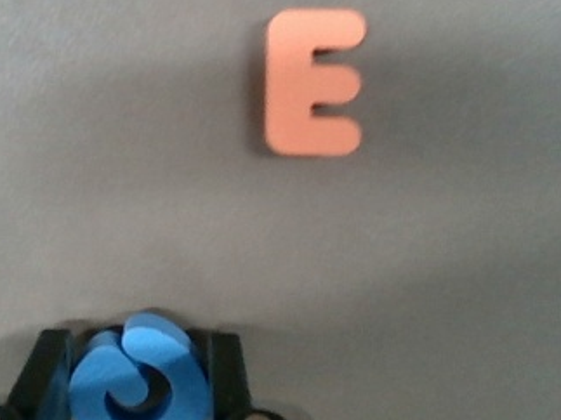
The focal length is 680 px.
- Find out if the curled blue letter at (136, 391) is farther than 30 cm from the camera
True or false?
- false
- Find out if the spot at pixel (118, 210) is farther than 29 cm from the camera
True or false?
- false
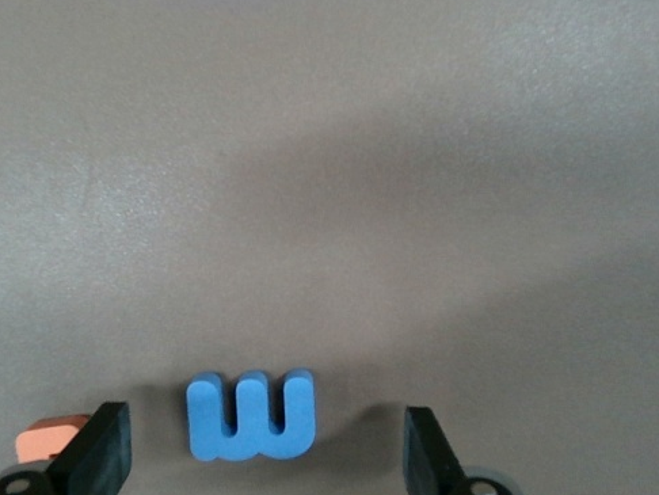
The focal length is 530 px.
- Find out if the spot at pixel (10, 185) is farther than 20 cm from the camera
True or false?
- false
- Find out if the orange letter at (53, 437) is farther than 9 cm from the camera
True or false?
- true
